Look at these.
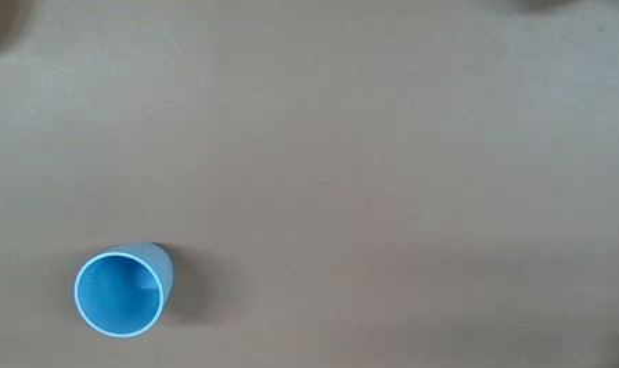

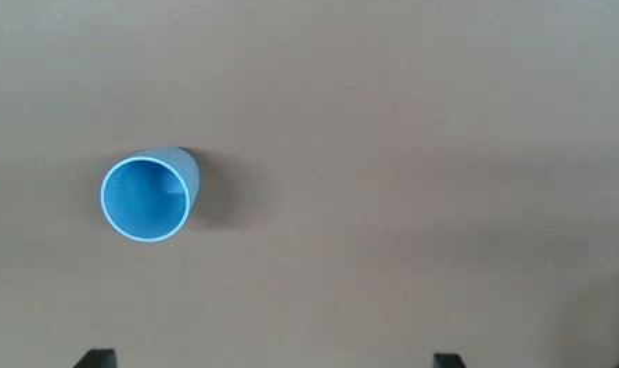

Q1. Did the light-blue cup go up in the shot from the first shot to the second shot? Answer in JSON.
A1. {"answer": "yes"}

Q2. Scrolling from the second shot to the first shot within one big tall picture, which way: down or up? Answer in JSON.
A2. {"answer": "up"}

